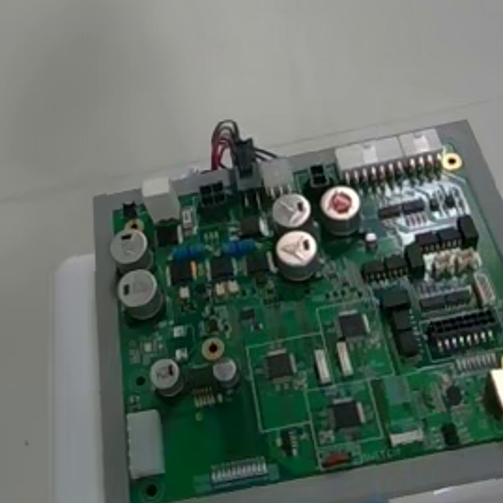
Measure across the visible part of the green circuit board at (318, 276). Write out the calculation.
Real size ≈ 13.9 cm
Edges: (299, 169), (352, 467)
Size in the image = √((352 - 299)² + (467 - 169)²) = 303 px
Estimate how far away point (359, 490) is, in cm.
27.4
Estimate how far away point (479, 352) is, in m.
0.296
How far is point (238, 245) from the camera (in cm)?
33.9
